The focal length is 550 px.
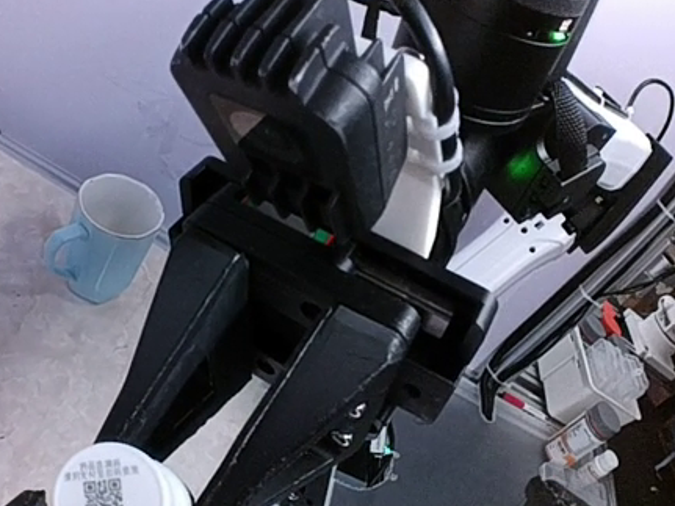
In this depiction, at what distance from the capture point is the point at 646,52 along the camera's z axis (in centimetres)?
49.7

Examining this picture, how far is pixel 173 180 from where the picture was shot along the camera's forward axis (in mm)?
668

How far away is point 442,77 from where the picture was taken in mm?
101

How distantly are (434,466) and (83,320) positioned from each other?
1.370 ft

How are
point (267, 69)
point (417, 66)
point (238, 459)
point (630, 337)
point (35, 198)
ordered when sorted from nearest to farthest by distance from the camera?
1. point (267, 69)
2. point (417, 66)
3. point (238, 459)
4. point (35, 198)
5. point (630, 337)

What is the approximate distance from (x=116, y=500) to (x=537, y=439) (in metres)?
0.764

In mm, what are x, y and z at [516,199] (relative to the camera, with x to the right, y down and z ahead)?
(80, -23, 237)

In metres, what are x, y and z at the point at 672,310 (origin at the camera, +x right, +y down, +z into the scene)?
(0.783, 0.133, 1.126)

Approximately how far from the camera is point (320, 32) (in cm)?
7.5

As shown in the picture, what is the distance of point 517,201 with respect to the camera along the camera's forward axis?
237 mm

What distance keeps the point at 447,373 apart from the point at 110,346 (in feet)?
1.399

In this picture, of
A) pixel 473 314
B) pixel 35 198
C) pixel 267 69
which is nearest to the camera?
pixel 267 69

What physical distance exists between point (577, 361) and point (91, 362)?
0.675 m

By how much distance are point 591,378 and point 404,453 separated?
0.333 m

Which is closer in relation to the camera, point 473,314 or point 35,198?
point 473,314

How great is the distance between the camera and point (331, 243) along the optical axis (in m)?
0.148

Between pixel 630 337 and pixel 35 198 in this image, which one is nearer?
pixel 35 198

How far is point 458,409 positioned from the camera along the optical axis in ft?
2.285

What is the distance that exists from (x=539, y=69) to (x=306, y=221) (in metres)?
0.100

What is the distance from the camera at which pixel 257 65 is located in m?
0.077

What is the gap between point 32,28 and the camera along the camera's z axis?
22.44 inches

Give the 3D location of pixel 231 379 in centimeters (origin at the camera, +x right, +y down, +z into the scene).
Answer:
(-3.4, 4.1, 17.3)

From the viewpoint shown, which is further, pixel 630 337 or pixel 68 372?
pixel 630 337
